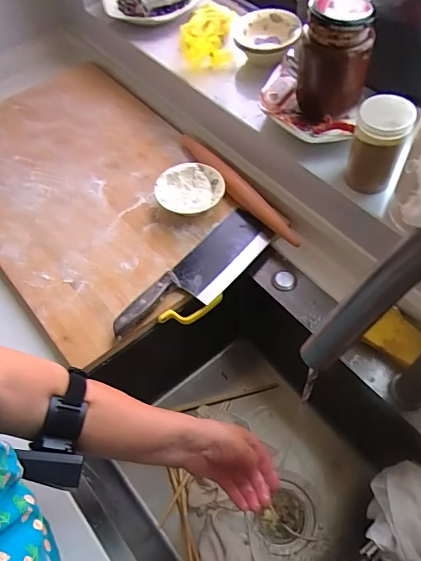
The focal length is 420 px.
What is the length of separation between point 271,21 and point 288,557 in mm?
900

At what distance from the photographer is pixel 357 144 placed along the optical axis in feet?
1.771

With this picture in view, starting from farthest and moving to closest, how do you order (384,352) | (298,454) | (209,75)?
(209,75) → (298,454) → (384,352)

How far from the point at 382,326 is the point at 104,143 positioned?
0.620 metres

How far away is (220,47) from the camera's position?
776 millimetres

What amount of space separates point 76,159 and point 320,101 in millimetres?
447

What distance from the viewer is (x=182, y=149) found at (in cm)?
80.4

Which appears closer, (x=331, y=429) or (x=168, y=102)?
(x=331, y=429)

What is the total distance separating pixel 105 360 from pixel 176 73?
52.8 cm

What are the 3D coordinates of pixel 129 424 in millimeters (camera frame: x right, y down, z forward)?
(-85, 151, 418)

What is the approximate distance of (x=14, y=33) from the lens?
3.077 ft

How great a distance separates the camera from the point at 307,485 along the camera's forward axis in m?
0.659

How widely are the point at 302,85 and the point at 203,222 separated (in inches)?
9.77

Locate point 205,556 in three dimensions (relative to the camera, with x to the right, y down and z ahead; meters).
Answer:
(-0.008, 0.431, 0.600)

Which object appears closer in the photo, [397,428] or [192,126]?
[397,428]

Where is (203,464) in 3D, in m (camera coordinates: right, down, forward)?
(-0.008, 0.209, 0.449)

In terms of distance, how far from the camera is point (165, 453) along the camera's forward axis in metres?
0.430

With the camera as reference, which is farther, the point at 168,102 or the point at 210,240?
the point at 168,102

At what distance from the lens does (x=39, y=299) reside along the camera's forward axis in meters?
0.635

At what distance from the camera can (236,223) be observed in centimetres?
69.1

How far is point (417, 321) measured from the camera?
1.851 feet

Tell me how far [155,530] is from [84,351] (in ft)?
1.043

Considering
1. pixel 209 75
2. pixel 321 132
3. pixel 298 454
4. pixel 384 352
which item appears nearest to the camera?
pixel 384 352
